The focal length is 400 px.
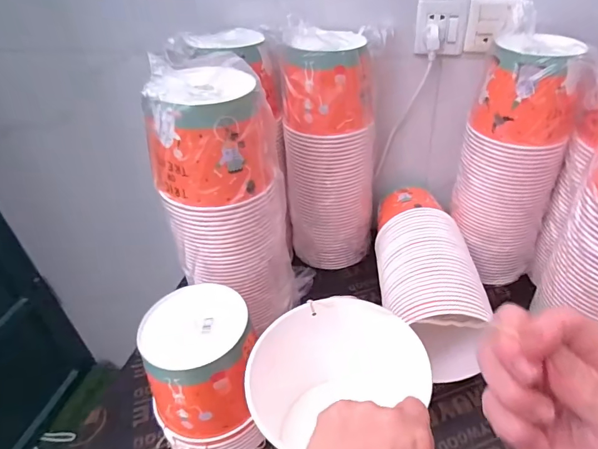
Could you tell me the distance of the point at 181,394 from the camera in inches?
18.93

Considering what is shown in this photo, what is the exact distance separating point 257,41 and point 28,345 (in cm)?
129.7

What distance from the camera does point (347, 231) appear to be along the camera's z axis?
774 mm

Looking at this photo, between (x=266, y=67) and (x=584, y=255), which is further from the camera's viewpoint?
(x=266, y=67)

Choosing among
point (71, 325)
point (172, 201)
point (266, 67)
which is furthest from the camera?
point (71, 325)

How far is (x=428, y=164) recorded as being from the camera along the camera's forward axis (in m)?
0.833

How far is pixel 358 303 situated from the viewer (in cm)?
42.0

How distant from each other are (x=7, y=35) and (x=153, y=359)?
46.20 inches

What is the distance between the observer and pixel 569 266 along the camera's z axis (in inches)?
21.03

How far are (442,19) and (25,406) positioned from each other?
1.652m

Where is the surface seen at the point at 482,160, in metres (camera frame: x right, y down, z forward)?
(0.312, -0.109, 0.662)

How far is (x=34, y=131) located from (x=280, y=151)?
0.940m

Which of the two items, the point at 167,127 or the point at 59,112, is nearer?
the point at 167,127

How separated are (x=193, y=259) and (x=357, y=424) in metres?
0.375

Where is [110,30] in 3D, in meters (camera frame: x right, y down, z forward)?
(-0.586, -0.607, 1.328)

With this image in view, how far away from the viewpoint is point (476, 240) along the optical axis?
732 mm

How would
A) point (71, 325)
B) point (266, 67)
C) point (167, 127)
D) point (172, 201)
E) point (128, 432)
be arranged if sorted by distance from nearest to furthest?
point (167, 127) < point (172, 201) < point (128, 432) < point (266, 67) < point (71, 325)

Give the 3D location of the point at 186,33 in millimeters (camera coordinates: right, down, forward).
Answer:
(-327, -562, 1227)

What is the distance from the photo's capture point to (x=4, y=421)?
135.2cm

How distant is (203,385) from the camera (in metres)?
0.480

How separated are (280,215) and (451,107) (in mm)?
420

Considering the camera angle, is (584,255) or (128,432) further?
(128,432)

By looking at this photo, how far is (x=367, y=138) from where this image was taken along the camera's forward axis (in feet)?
2.274
